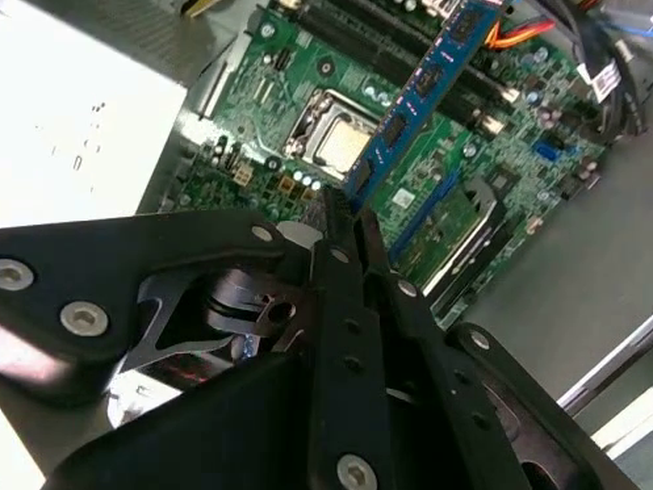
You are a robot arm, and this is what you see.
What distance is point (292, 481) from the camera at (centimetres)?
~7 centimetres.
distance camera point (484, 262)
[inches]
~16 inches.
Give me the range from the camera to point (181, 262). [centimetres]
~10 centimetres.
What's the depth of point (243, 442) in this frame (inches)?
~3 inches.
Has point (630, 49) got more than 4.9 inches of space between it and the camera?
Yes.
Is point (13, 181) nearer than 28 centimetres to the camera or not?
Yes.
